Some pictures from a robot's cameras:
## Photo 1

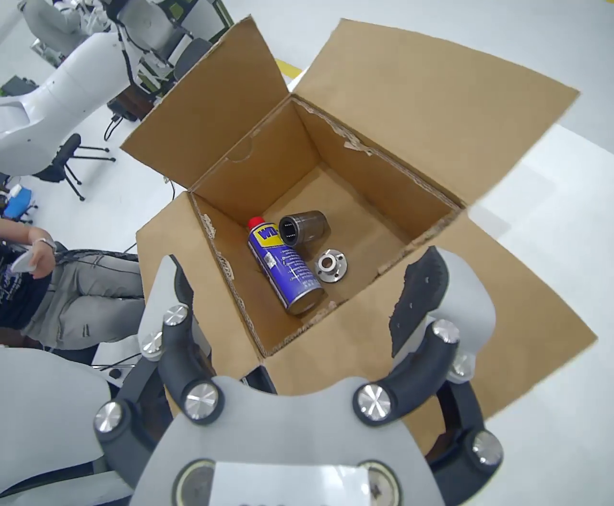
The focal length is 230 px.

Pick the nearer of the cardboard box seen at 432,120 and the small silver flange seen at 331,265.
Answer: The cardboard box, by the look of it.
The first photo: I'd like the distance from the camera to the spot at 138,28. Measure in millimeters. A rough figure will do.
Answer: 250 mm or so.
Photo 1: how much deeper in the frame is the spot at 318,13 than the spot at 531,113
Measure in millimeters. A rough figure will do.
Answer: 1674 mm behind.
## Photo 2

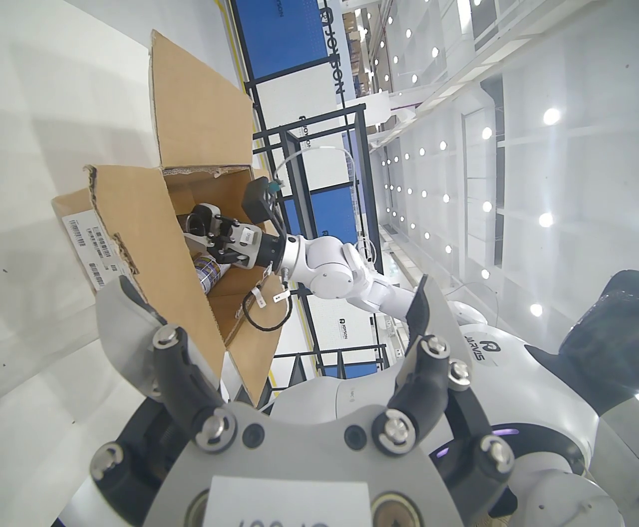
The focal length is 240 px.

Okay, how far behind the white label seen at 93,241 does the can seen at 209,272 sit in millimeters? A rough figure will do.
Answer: I'd say 183 mm.
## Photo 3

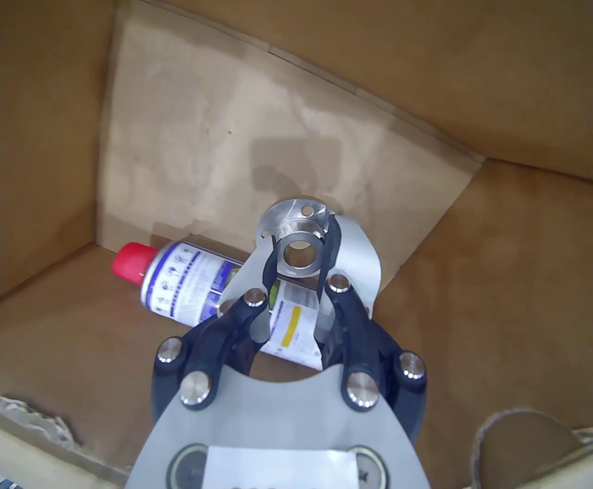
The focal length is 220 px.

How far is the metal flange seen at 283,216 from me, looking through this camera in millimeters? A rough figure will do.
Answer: 128 mm from the camera.
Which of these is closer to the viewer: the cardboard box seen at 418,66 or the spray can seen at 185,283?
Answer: The nearer one is the cardboard box.
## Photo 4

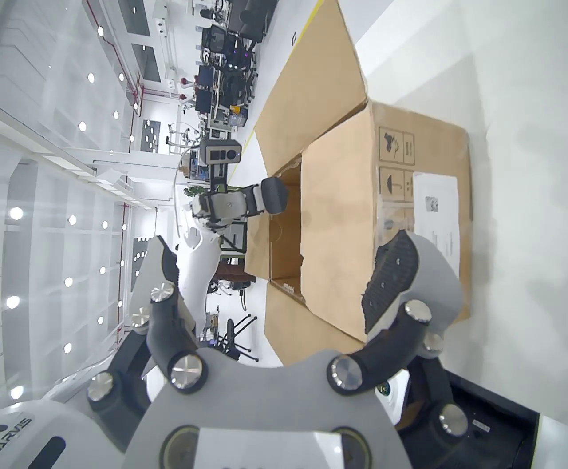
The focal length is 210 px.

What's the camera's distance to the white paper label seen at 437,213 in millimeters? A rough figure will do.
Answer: Its depth is about 221 mm.
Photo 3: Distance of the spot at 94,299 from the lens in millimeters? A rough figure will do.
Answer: The spot at 94,299 sits about 171 mm away.
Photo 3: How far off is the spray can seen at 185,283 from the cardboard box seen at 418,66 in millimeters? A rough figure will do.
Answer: They're about 179 mm apart.
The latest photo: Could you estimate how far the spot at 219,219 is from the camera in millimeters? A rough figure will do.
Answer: Estimated at 337 mm.
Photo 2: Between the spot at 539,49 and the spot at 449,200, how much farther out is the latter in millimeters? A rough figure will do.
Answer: By about 2095 mm.
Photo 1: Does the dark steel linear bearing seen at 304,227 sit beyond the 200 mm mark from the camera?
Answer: yes
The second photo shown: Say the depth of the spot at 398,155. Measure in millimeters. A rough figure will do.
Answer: About 6043 mm.
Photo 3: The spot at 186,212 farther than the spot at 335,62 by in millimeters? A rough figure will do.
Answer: Roughly 76 mm farther from the camera.
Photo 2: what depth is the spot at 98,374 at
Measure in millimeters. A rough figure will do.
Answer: Looks like 296 mm.
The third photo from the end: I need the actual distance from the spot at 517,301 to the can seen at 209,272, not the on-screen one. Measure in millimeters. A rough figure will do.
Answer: 5579 mm or so.
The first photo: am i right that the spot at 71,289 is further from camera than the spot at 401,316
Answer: yes
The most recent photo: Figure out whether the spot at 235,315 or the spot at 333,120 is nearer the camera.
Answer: The spot at 333,120.
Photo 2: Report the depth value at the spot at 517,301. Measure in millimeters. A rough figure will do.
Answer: 4211 mm, roughly.
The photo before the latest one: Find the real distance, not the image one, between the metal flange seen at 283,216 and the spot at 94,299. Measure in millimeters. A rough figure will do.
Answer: Straight line: 175 mm.
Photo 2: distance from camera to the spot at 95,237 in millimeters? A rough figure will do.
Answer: It's 273 mm away.
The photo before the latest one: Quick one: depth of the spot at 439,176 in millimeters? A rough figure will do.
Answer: About 164 mm.
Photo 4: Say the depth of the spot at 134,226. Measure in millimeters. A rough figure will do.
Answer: It's about 6332 mm away.
